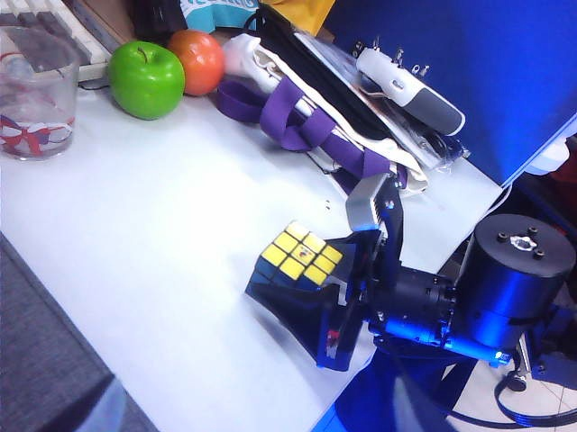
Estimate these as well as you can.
Gripper pointing at the purple-strapped bag near (306, 117) with under 30 mm of offset from its axis? Yes or no?
No.
From where this photo was taken, how far away is the purple-strapped bag near (306, 117)? No need to be exact.
508 mm.
the depth at the green apple near (147, 78)? No need to be exact.
429 mm.
How far do I shift left or right to line up with the green apple near (147, 78)? No need to be exact.
150 mm to the left.
